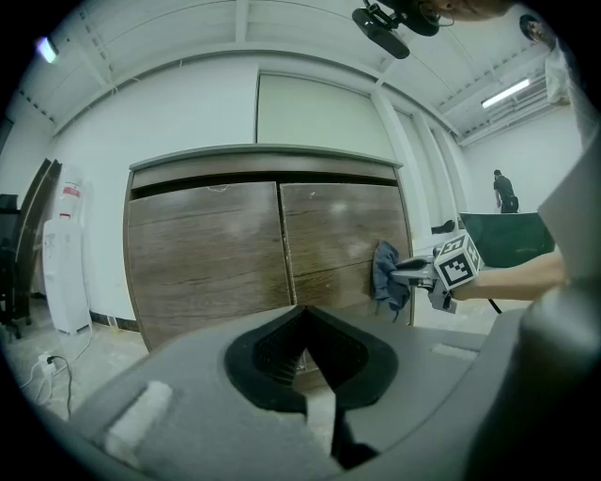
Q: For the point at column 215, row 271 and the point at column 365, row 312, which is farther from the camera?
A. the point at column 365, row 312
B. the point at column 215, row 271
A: A
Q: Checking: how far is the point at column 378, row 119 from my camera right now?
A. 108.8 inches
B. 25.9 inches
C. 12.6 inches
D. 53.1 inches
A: D
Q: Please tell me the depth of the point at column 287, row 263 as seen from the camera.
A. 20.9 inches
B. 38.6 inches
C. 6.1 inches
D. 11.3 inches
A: D
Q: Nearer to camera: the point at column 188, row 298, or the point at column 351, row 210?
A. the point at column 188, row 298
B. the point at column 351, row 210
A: A
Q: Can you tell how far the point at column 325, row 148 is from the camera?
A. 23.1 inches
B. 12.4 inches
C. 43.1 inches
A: B
